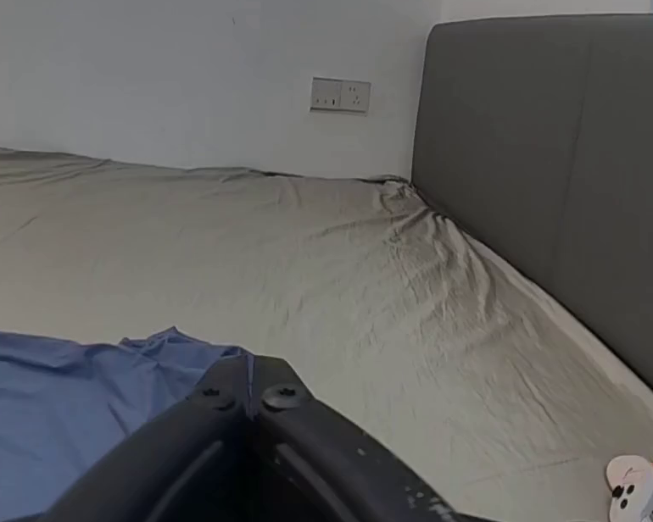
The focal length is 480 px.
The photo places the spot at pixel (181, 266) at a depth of 78.8 cm.
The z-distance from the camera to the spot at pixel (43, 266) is 69.4 cm.
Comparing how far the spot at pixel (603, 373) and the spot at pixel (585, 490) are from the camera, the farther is the spot at pixel (603, 373).
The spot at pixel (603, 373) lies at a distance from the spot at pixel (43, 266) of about 86.7 cm.
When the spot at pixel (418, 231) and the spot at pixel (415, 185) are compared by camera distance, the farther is the spot at pixel (415, 185).
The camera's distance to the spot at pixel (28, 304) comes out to 59.0 cm.
